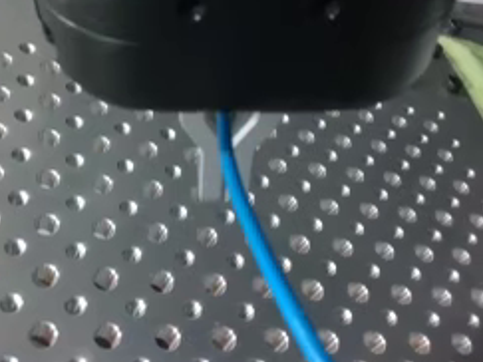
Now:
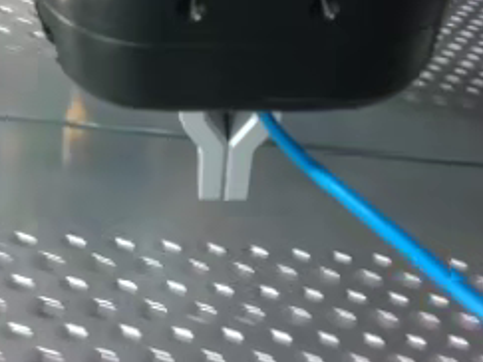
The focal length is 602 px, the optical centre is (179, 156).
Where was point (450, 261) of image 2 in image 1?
hidden
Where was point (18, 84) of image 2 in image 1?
out of view
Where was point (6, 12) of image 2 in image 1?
out of view
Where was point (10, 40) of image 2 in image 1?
out of view
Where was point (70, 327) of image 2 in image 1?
out of view
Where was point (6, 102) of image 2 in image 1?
out of view
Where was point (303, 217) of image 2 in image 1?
out of view
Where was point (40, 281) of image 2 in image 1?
out of view
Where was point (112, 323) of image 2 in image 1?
out of view
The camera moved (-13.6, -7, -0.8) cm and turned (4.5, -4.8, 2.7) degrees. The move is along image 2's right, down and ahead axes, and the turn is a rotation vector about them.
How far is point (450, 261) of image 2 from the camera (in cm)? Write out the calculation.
Same point in image 1: hidden, so can't triangulate
Estimated depth ≈ 28.8 cm
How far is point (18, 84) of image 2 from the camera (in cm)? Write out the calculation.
Same point in image 1: out of view, so can't triangulate
Estimated depth ≈ 30.6 cm
